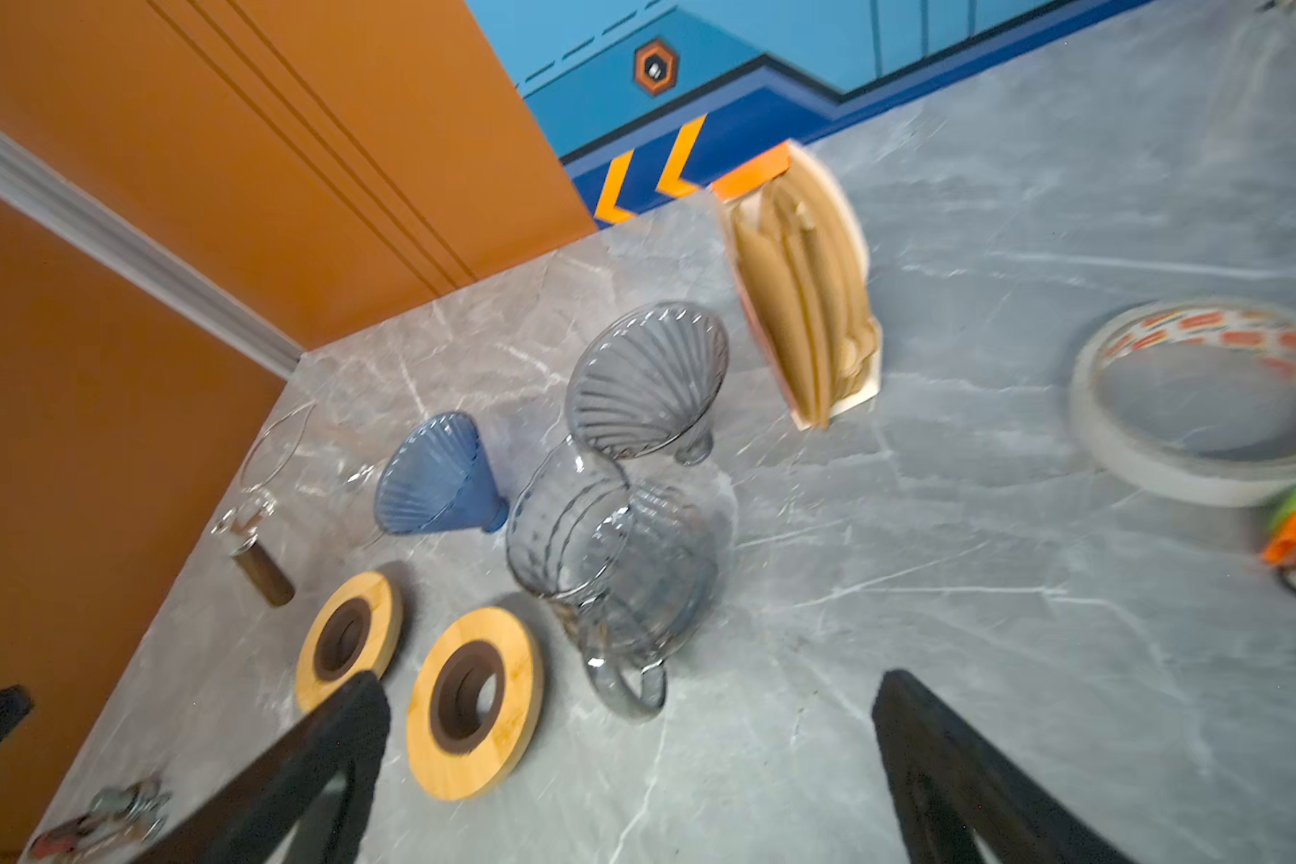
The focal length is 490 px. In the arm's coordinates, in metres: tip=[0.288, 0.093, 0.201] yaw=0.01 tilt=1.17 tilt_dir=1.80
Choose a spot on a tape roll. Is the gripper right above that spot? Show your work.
Tape roll: pixel (1154, 469)
Where the gripper would land: (816, 760)
Gap right in the picture ≈ 0.171 m
Gap up in the picture ≈ 0.092 m
Picture right, in the arm's axes = (cos(yaw), sin(yaw)) = (cos(0.01), sin(0.01)) = (1.000, 0.010)
Picture up, in the arm's axes = (-sin(yaw), cos(yaw)) = (-0.010, 1.000)
Move = gap right × picture right + gap up × picture up = 0.171 × (1.000, 0.010) + 0.092 × (-0.010, 1.000) = (0.170, 0.094) m
New position = tip + move = (0.288, 0.093) + (0.170, 0.094) = (0.458, 0.187) m
Distance to move = √(0.170² + 0.094²) = 0.194 m
Lined up (within 0.02 m)? 0.194 ≥ 0.02, so no
